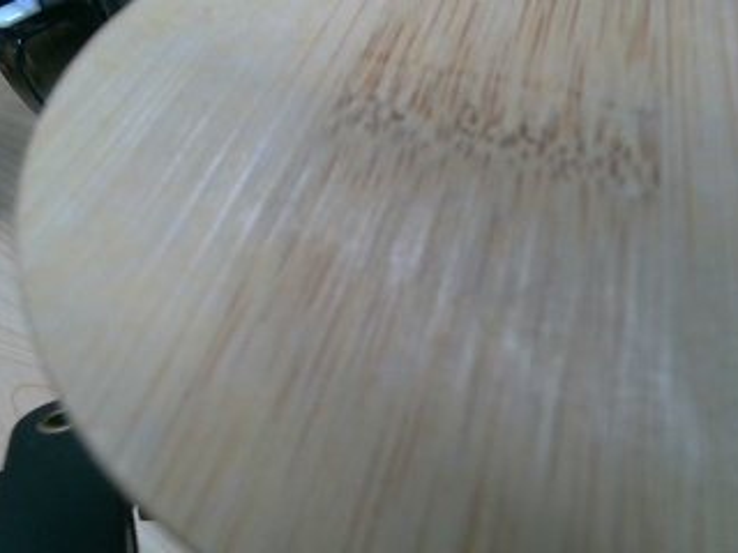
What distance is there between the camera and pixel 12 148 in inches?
12.18

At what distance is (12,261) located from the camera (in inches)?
10.07

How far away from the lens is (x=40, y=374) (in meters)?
0.218

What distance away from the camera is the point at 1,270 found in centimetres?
25.2

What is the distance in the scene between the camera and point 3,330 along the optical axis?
0.758ft

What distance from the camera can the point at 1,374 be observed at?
21.8 centimetres
